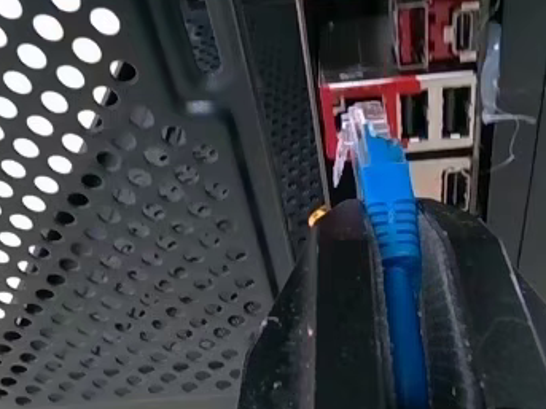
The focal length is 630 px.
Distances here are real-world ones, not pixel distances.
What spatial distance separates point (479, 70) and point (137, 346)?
0.405ft

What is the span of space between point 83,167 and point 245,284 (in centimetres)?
5.4

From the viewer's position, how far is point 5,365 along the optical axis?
7.43 inches

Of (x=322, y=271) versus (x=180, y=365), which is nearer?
(x=322, y=271)

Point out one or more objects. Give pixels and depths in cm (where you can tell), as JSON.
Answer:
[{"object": "port", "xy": [343, 99], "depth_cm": 12.9}, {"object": "blue ethernet cable", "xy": [389, 199]}]

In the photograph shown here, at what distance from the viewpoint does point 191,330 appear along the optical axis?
18.1 cm

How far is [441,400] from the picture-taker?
69 mm

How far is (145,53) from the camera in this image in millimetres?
120

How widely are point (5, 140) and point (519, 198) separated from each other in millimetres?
115

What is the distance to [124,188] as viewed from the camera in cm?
14.4

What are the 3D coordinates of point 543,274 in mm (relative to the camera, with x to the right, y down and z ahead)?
(73, 19, 164)

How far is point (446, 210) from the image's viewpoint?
0.08 meters

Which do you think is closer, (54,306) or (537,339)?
(537,339)

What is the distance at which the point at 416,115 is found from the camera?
0.13 meters

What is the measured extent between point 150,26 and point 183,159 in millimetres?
33

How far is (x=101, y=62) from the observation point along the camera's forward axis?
0.394 ft

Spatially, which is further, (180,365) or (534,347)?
(180,365)

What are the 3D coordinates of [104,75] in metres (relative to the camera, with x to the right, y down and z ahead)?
(-0.032, -0.025, 0.122)
